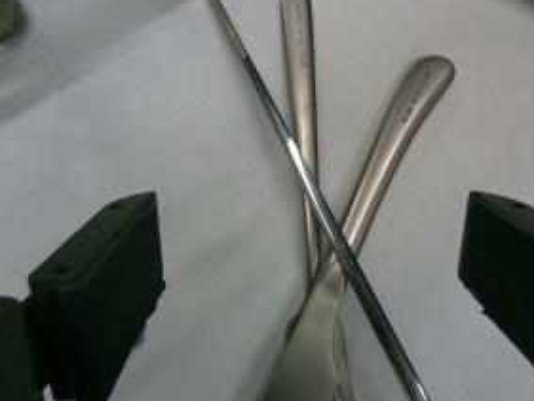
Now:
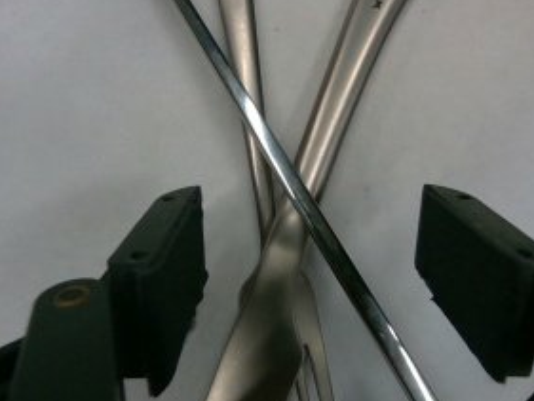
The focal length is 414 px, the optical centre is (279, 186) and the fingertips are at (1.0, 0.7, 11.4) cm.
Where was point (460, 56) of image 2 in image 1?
[461, 161]
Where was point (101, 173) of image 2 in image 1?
[190, 222]
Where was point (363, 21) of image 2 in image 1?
[393, 130]
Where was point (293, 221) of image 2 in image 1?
[335, 270]
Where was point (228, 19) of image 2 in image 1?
[297, 118]
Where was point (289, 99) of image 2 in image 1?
[336, 180]
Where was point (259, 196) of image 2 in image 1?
[309, 252]
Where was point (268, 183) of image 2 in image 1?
[318, 240]
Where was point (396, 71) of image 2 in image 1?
[415, 167]
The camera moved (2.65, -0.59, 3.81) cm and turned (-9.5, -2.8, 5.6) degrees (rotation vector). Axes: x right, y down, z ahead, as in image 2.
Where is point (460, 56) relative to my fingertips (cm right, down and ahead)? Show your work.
Match in image 1: (461, 161)
Lens distortion: small
Corrected for the turn = (461, 161) rotated by (9.5, 2.8, -5.6) degrees = (484, 70)
Disparity in x = 484 - 460 = 24 px
Pixels from centre = 484 - 279 = 205 px
Depth = (focal length · move right - pixels from centre · move ahead) / disparity = (414 · 2.65 - 205 · 3.81) / 24 = (1097.1 - 781.05) / 24 = 316.05 / 24 = 13.2 cm
Right of the camera = (x - centre x) · depth / focal length = (460 - 279) · 13.2 / 414 = 5.8 cm
Down from the camera = (y - centre y) · depth / focal length = (56 - 186) · 13.2 / 414 = -4.1 cm
From the fingertips = (right, down, depth) - fingertips = (5.8, -4.1, 13.2) - (1.0, 0.7, 11.4) = (4.8, -4.8, 1.8) cm
If I closed now, would that point be between the fingertips? no
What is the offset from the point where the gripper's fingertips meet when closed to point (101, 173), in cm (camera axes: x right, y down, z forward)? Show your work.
Match in image 1: (190, 222)
Lens distortion: small
Corrected for the turn = (190, 222) rotated by (9.5, 2.8, -5.6) degrees = (212, 161)
Disparity in x = 212 - 101 = 111 px
Pixels from centre = 212 - 279 = -67 px
Depth = (focal length · move right - pixels from centre · move ahead) / disparity = (414 · 2.65 - (-67) · 3.81) / 111 = (1097.1 - (-255.27)) / 111 = 1352.37 / 111 = 12.2 cm
Right of the camera = (x - centre x) · depth / focal length = (101 - 279) · 12.2 / 414 = -5.2 cm
Down from the camera = (y - centre y) · depth / focal length = (173 - 186) · 12.2 / 414 = -0.4 cm
From the fingertips = (right, down, depth) - fingertips = (-5.2, -0.4, 12.2) - (1.0, 0.7, 11.4) = (-6.2, -1.1, 0.8) cm
If I closed now, would that point be between the fingertips? no
